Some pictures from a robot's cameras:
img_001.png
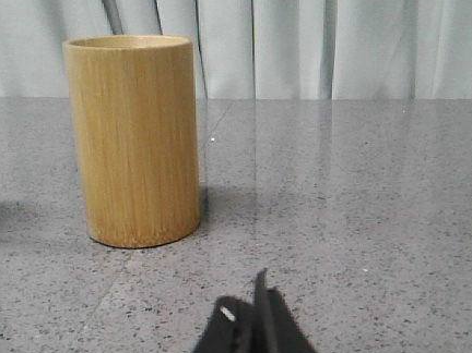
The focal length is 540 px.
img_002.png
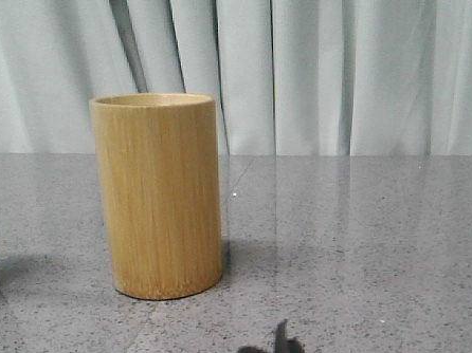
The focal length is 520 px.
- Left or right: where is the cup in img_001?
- Left
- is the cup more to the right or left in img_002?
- Left
